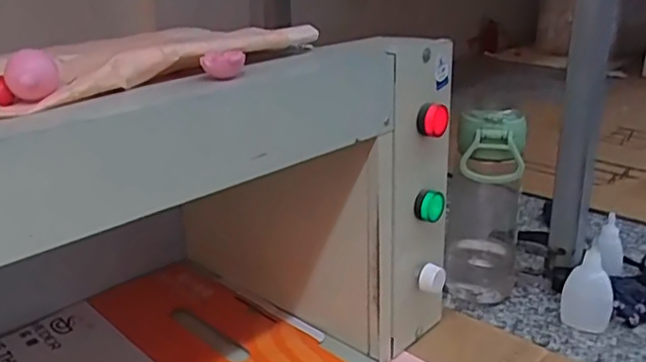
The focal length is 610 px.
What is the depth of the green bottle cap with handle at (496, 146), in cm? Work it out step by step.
Edge pixels: (492, 109), (492, 184)
Real size ~ 7.3 cm
Size in the image = 184 - 109 = 75 px
Depth = focal length * real size / size in the image = 610 * 7.3 / 75 = 59.4 cm
